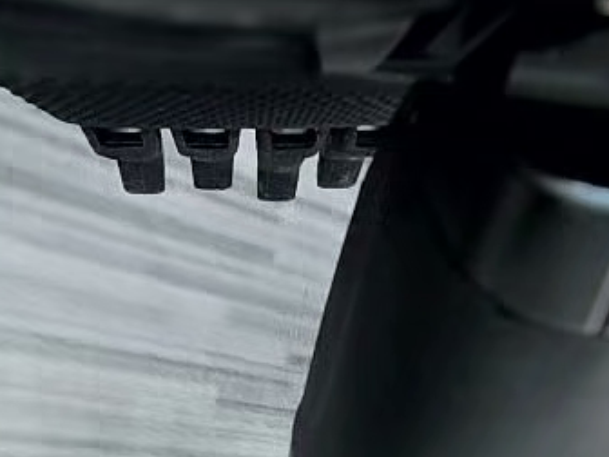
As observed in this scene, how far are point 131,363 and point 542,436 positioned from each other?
60.3cm

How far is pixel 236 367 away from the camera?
68.4 cm

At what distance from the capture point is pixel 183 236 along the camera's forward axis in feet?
2.191

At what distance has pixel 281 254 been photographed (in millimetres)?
761

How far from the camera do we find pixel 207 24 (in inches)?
2.00

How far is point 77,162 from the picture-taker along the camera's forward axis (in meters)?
0.597

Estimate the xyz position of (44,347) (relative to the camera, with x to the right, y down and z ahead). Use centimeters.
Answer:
(-27.6, 12.5, 53.8)

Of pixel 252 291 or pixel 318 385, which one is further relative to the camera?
pixel 252 291

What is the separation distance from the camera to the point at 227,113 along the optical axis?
3.04 inches

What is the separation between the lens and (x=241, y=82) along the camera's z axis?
0.063 metres

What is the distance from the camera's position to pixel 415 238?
0.173ft

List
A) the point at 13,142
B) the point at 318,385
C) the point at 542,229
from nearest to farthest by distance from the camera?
the point at 542,229
the point at 318,385
the point at 13,142

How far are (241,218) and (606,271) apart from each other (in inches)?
27.21

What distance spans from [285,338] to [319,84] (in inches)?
27.56

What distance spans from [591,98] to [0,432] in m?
0.594

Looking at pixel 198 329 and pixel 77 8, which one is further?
pixel 198 329

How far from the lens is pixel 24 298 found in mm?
535

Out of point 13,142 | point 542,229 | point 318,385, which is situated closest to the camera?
point 542,229

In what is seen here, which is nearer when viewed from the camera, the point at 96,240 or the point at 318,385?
the point at 318,385

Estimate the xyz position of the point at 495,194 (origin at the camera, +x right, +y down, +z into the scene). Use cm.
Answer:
(1.5, -0.3, 4.7)

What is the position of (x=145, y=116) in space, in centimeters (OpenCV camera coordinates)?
(-2.4, -1.7, 8.0)

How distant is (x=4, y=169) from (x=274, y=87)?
22.71 inches
